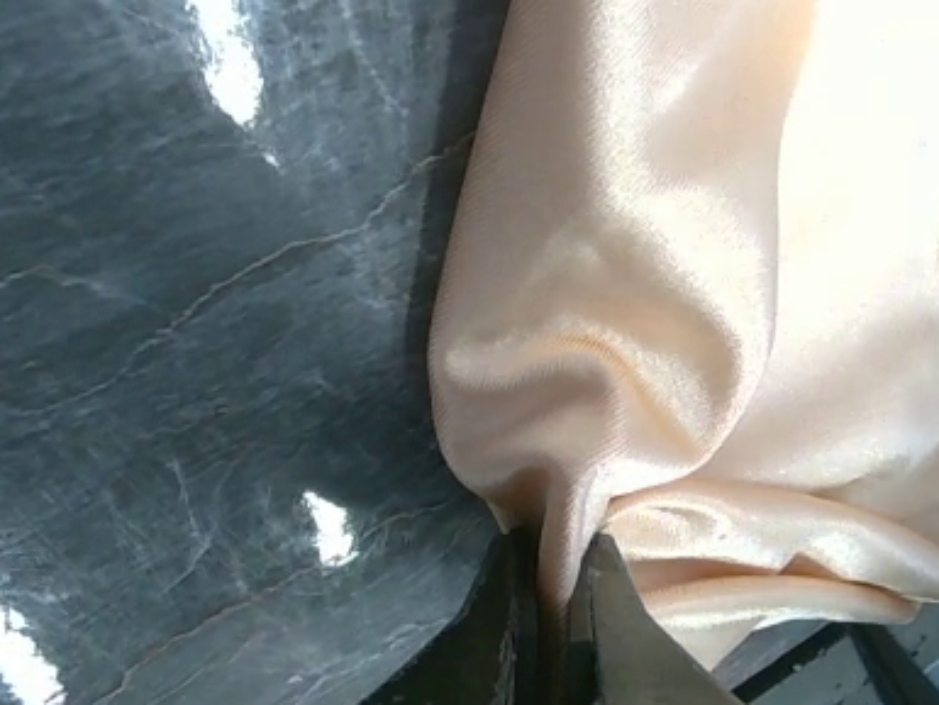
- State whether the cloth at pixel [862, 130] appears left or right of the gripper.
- Right.
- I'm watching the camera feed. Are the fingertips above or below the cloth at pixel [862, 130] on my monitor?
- Below.
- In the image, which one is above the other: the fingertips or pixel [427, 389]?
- Pixel [427, 389].
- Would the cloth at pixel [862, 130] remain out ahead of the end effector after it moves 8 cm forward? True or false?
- False.
